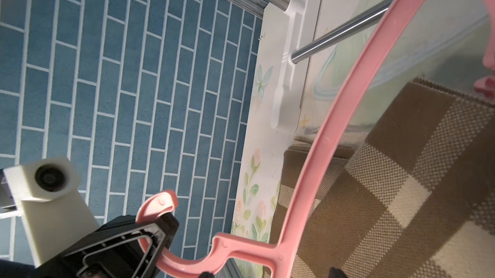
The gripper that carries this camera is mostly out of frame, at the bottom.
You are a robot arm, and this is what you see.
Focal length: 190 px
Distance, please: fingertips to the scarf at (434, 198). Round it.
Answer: 13 cm
